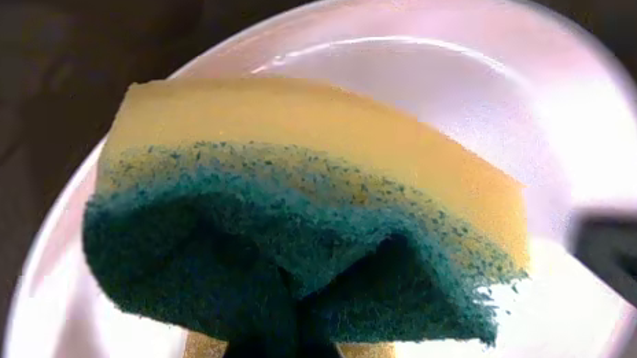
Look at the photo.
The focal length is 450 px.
Question: Can you tell how far the spot at (x=186, y=45) is from the camera? I need it in cm. Answer in JSON.
Answer: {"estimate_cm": 10.4}

Question: Say the depth of the sponge at (x=299, y=227). I need it in cm. Answer in JSON.
Answer: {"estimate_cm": 6.7}

Question: Tell me which of the spot at (x=183, y=17) and the spot at (x=297, y=225) sits nearer to the lens. Answer in JSON.
Answer: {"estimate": "spot at (x=297, y=225)"}

